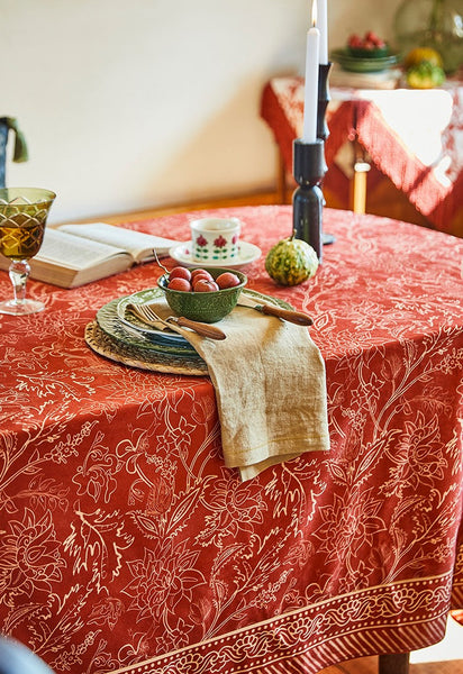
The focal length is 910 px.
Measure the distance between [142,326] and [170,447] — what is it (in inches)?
8.1

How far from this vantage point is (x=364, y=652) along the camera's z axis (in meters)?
1.34

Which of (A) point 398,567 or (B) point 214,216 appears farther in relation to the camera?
(B) point 214,216

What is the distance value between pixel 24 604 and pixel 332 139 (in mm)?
2193

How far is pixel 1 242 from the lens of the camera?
4.32 ft

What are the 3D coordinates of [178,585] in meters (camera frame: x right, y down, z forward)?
(-0.07, 0.31, 1.12)

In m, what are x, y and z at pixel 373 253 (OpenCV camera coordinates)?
(0.26, -0.15, 1.66)

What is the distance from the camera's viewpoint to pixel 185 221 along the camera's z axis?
1.88 meters

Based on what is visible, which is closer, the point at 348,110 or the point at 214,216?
the point at 214,216

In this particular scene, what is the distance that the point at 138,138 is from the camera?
3025 mm

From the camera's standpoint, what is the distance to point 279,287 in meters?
1.47

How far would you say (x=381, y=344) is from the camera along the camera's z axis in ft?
4.01

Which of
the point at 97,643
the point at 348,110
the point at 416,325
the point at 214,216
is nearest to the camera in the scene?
the point at 97,643

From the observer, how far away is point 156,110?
9.96ft

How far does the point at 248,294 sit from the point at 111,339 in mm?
227

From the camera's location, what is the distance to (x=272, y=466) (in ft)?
3.82

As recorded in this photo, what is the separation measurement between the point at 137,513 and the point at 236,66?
2.41 m

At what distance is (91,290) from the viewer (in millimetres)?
1466

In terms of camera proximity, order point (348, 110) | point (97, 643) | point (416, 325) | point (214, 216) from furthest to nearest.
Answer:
point (348, 110), point (214, 216), point (416, 325), point (97, 643)

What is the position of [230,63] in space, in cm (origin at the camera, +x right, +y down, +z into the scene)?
(0, -95, 317)

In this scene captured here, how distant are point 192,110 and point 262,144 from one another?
34 cm

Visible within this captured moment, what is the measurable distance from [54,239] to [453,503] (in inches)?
33.1
